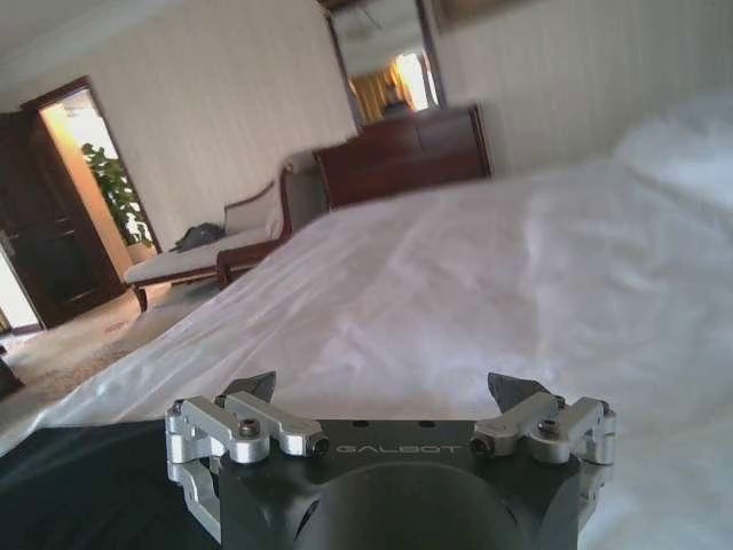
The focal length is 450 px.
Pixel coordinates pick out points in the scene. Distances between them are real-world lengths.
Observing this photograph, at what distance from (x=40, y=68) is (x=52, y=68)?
0.140 m

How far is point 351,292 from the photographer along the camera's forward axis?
2.584 feet

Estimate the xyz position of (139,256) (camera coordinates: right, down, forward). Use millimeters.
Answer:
(-2574, -263, 5176)

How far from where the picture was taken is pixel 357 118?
11.303 feet

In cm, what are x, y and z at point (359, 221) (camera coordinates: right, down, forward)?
(-0.6, -17.5, 137.7)

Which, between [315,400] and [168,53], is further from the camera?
[168,53]

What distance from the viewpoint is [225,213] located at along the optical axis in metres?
4.068

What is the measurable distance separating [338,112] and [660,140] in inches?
110.82

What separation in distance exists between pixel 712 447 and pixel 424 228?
79.7 cm

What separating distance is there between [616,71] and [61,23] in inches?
173.72

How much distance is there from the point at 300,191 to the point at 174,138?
1.616 m

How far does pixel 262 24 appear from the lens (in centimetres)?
343.7

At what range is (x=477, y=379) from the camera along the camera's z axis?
46.7cm

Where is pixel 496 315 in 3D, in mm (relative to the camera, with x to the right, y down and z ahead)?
(171, 47, 567)

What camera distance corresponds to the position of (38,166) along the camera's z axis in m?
4.360

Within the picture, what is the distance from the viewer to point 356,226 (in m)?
1.326

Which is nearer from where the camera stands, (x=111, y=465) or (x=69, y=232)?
(x=111, y=465)

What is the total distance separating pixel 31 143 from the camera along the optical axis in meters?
4.334

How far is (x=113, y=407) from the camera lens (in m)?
0.631

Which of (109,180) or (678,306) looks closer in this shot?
(678,306)

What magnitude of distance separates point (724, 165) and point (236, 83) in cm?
367.5

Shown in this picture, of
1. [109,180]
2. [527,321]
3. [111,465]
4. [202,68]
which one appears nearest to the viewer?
[111,465]

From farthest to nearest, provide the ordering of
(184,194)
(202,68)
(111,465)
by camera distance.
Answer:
(184,194) → (202,68) → (111,465)
